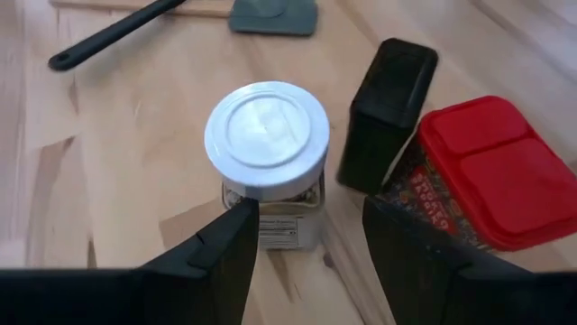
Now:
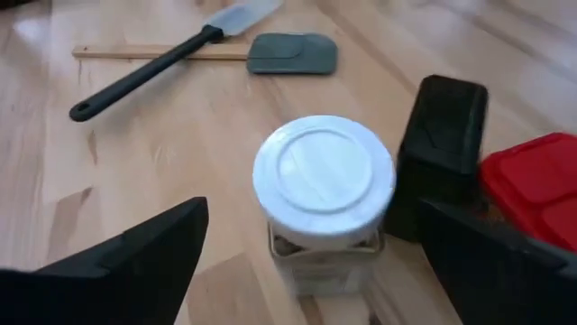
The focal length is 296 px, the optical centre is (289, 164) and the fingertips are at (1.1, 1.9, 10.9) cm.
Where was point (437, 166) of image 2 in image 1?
[381, 119]
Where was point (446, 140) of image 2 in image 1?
[393, 97]
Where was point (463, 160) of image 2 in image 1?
[404, 115]
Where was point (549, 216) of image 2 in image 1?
[466, 165]
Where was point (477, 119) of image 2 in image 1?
[424, 80]
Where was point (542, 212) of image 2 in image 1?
[461, 162]
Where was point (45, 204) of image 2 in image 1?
[28, 151]
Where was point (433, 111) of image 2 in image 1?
[387, 71]
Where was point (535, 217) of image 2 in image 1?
[455, 166]
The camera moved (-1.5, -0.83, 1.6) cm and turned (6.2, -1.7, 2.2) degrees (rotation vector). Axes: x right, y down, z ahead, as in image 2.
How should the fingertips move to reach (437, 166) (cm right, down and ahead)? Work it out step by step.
Same point in image 1: (381, 119)
Lens distortion: small
Corrected for the turn = (381, 119) rotated by (-6.2, 1.7, -2.2) degrees = (388, 147)
Parallax in x = 388 − 437 = -49 px
Pixels from centre = 388 − 289 = 99 px
Depth = (focal length × move right − pixels from centre × move ahead) ÷ parallax = (296 × (-1.5) − 99 × 1.6) ÷ (-49) = (-444 − 158.4) ÷ (-49) = -602.4 ÷ (-49) = 12.3 cm
Right of the camera = (x − centre x) × depth ÷ focal length = (437 − 289) × 12.3 ÷ 296 = 6.2 cm
Down from the camera = (y − centre y) × depth ÷ focal length = (166 − 164) × 12.3 ÷ 296 = 0.1 cm
Offset = (right, down, depth) − fingertips = (6.2, 0.1, 12.3) − (1.1, 1.9, 10.9) = (5.1, -1.8, 1.4) cm
Would the fingertips close on that exact spot? no
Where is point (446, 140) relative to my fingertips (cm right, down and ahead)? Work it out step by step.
Same point in image 1: (393, 97)
Lens distortion: small
Corrected for the turn = (393, 97) rotated by (-6.2, 1.7, -2.2) degrees = (399, 125)
Parallax in x = 399 − 446 = -47 px
Pixels from centre = 399 − 289 = 110 px
Depth = (focal length × move right − pixels from centre × move ahead) ÷ parallax = (296 × (-1.5) − 110 × 1.6) ÷ (-47) = (-444 − 176) ÷ (-47) = -620 ÷ (-47) = 13.2 cm
Right of the camera = (x − centre x) × depth ÷ focal length = (446 − 289) × 13.2 ÷ 296 = 7.0 cm
Down from the camera = (y − centre y) × depth ÷ focal length = (140 − 164) × 13.2 ÷ 296 = -1.1 cm
Offset = (right, down, depth) − fingertips = (7.0, -1.1, 13.2) − (1.1, 1.9, 10.9) = (5.9, -3.0, 2.3) cm
Would the fingertips close on that exact spot? no
